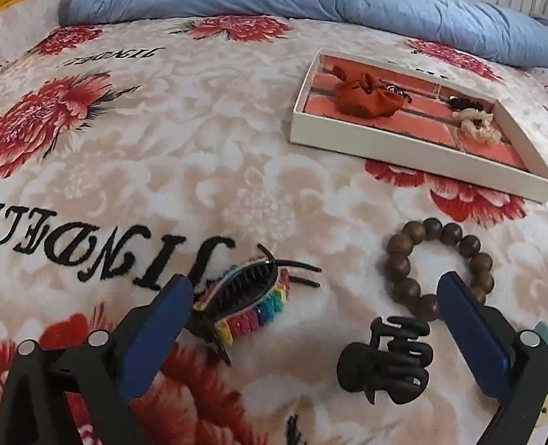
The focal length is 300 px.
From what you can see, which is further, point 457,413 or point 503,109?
point 503,109

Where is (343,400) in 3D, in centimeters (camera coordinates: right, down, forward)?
(3.5, 10.1, 14.3)

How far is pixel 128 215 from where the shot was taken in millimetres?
223

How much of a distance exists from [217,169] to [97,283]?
144 mm

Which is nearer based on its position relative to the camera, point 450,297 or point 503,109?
point 450,297

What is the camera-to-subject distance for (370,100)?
0.312m

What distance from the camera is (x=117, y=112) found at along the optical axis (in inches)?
12.70

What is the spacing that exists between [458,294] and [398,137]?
0.203m

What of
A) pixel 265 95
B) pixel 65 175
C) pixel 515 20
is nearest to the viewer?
pixel 65 175

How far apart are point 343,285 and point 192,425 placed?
132 millimetres

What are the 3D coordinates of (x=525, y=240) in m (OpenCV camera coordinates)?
(0.249, 0.026, 0.222)

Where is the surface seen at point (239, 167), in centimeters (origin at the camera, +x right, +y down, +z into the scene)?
(-3.2, -4.9, 26.6)

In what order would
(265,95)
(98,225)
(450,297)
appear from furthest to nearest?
(265,95), (98,225), (450,297)

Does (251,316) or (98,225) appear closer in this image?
(251,316)

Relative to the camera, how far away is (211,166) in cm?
26.5

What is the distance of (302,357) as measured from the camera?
0.529 ft

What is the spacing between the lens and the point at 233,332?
0.154 meters

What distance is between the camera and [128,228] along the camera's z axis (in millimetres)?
215

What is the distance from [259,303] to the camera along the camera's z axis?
6.34 inches

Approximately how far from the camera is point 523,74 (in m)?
0.661

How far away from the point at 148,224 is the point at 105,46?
616 millimetres

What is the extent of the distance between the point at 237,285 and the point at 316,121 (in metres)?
0.171

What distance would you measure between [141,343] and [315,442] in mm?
113
